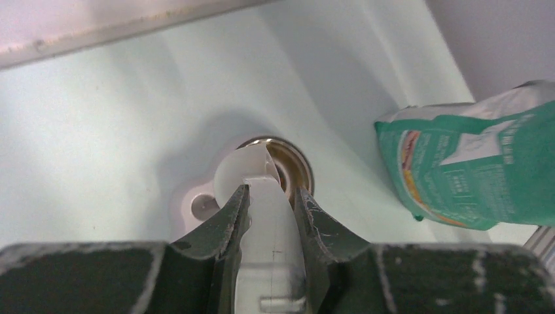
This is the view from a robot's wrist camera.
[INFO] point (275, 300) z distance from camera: 9.1 centimeters
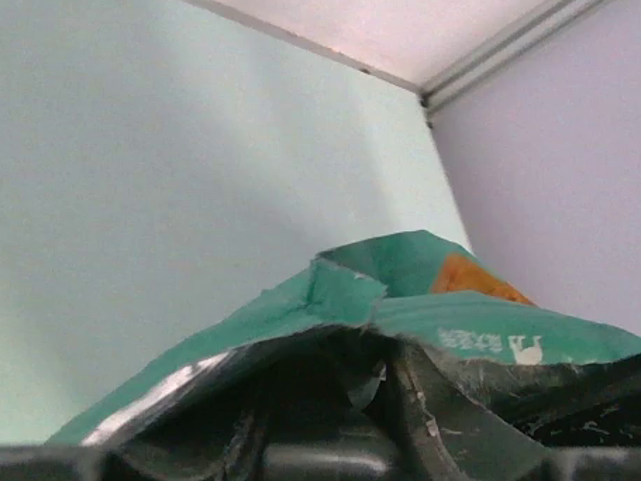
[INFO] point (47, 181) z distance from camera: 33.2 centimeters
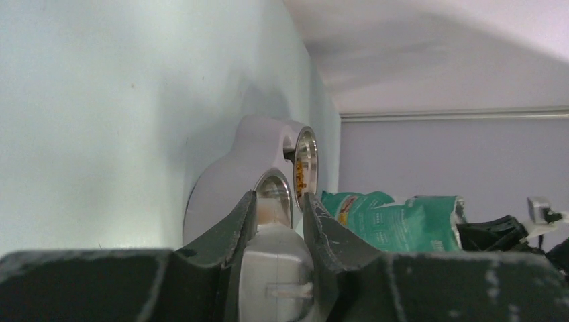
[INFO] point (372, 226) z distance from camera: 57.0 centimeters
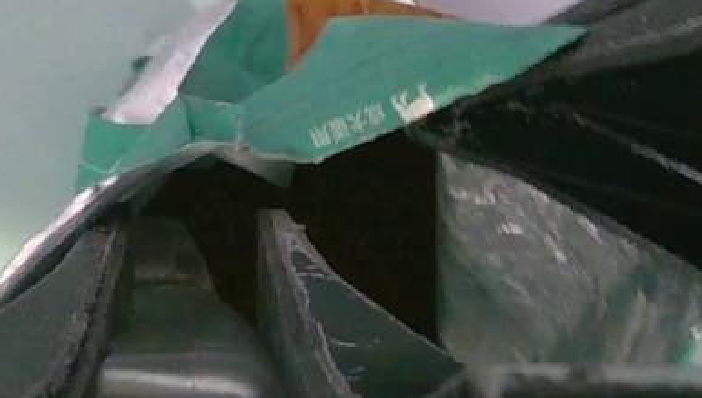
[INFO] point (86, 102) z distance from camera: 42.9 centimeters
